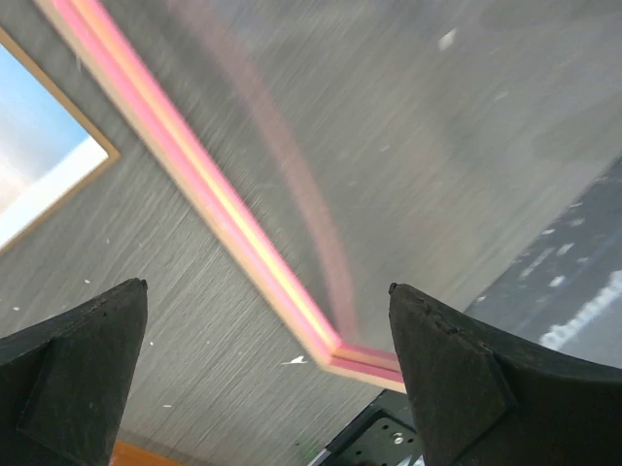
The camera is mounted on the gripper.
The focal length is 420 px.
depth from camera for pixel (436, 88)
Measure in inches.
12.1in.
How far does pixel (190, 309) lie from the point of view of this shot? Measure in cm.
32.8cm.
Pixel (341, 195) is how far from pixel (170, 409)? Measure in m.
0.241m.
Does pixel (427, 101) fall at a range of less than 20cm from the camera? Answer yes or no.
No.
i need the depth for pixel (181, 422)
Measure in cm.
37.1cm.
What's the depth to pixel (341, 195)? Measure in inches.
12.7in.
